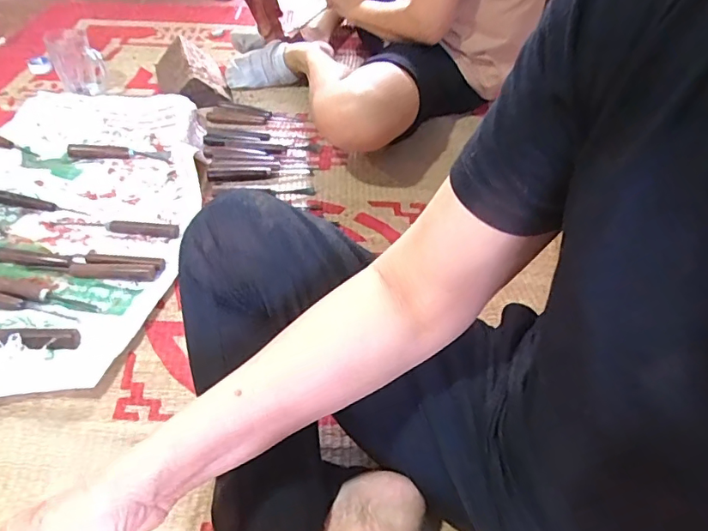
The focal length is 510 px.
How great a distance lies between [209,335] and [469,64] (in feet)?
2.322

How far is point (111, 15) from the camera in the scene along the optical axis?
1238mm

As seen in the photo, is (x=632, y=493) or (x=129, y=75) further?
(x=129, y=75)

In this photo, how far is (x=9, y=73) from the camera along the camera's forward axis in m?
1.021

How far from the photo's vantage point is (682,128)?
0.204 m

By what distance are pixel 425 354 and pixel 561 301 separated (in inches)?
5.01

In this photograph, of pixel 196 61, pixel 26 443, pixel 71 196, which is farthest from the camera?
pixel 196 61

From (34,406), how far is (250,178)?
1.470ft

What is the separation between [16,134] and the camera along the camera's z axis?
84.2 centimetres

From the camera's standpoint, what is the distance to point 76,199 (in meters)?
0.756

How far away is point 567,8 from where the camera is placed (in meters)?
0.234

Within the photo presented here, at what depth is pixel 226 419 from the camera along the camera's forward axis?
0.323m

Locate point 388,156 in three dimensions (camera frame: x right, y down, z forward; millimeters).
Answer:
(62, -201, 935)

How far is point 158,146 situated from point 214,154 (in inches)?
4.35

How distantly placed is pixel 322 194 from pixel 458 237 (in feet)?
1.744

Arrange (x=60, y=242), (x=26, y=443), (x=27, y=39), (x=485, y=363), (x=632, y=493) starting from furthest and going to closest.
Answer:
(x=27, y=39), (x=60, y=242), (x=26, y=443), (x=485, y=363), (x=632, y=493)

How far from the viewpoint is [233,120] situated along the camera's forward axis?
0.928m

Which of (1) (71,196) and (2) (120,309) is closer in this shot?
(2) (120,309)

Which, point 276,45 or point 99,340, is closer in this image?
point 99,340

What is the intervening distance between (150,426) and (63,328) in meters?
0.180

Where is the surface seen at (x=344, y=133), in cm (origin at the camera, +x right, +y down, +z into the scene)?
(-1.4, -18.8, 71.4)

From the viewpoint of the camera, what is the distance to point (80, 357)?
574 millimetres

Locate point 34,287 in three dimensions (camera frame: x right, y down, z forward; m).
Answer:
(-0.406, 0.028, 0.619)
